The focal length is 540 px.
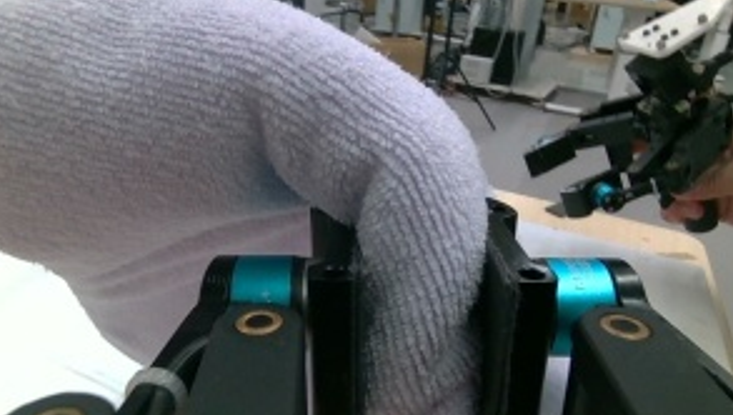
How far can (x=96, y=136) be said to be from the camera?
0.279 ft

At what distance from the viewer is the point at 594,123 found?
41.0 centimetres

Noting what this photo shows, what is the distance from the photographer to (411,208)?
8.3 centimetres

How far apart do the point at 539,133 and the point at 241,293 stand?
2.954 meters

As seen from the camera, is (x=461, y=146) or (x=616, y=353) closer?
(x=616, y=353)

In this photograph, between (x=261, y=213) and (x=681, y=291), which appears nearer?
(x=261, y=213)

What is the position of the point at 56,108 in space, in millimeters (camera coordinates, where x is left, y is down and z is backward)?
(49, -16, -84)

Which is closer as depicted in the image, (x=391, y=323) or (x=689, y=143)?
(x=391, y=323)

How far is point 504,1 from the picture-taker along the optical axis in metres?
3.428

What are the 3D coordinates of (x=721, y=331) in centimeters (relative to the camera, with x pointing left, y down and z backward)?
(-24.6, 8.6, -37.8)

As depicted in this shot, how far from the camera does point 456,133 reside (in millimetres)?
90

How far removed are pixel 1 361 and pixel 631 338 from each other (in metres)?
0.333

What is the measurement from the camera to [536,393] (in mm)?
79

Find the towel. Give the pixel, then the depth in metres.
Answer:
(201,148), 0.086 metres

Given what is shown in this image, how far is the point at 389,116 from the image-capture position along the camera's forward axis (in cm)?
8.5

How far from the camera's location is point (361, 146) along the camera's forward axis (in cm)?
8.3

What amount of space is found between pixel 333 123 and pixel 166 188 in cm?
3.0
